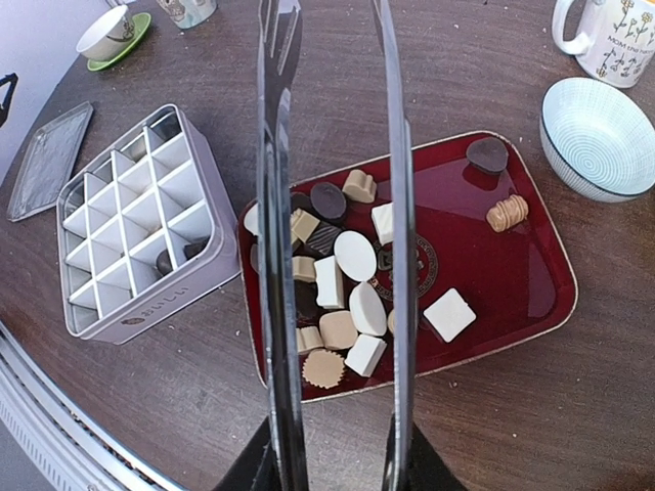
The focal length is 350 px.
Q1. Tell me which of pixel (441, 405) and pixel (160, 388) is more distant from the lens. Reply in plain English.
A1. Pixel (160, 388) is the farther one.

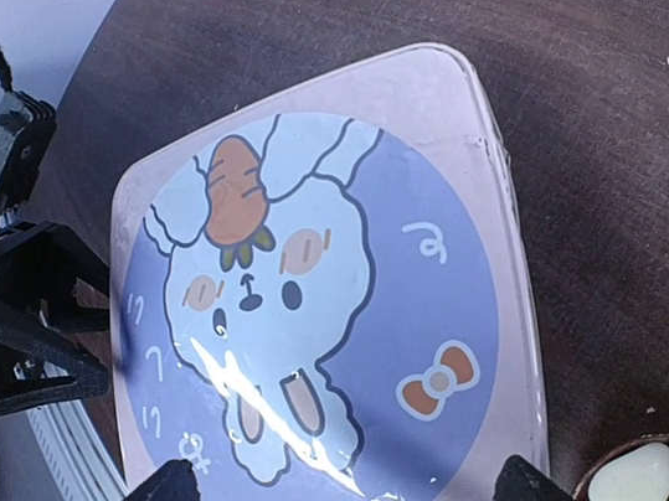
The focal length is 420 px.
Q2. Tell me which of pixel (32, 70) and pixel (591, 259) is more distant from the lens. Reply in plain English.
A2. Pixel (32, 70) is the farther one.

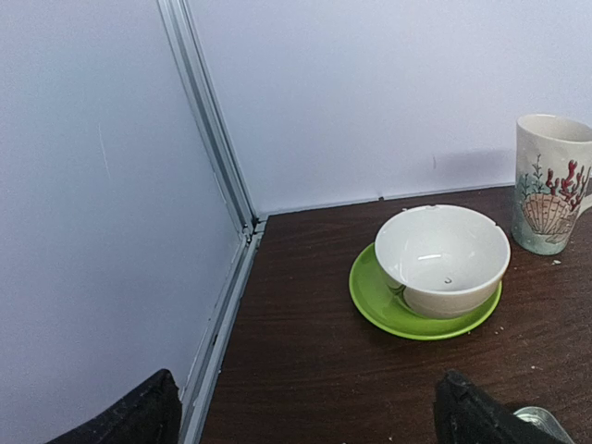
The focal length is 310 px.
Q3. Tell me which of pixel (198, 35) and pixel (143, 228) is more distant from the lens. Reply in plain English.
A3. Pixel (198, 35) is the farther one.

